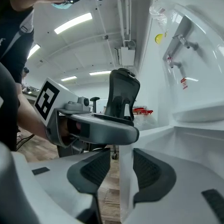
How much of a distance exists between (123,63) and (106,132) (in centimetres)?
346.6

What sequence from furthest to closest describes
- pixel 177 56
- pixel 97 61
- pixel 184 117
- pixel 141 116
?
pixel 97 61
pixel 141 116
pixel 177 56
pixel 184 117

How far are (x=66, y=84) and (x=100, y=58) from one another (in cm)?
378.8

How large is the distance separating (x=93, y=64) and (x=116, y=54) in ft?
5.843

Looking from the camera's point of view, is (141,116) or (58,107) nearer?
(58,107)

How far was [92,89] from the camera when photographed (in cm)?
496.7

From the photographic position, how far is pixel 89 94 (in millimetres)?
4957

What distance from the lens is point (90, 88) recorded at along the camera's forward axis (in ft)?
16.459

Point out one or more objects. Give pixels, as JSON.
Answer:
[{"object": "door", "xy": [126, 202]}]

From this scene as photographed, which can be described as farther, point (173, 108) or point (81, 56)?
point (81, 56)

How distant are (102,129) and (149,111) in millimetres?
669

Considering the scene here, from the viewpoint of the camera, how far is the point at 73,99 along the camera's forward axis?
130 mm

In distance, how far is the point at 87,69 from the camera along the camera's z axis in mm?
3975

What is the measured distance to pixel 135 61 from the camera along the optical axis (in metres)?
2.727

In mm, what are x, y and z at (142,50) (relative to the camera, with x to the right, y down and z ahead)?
(864, -1873, 1649)

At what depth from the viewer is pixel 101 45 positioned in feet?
7.931

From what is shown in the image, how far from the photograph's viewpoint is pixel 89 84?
16.615 ft

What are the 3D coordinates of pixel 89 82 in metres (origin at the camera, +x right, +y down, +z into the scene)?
(-1.685, -2.159, 5.119)
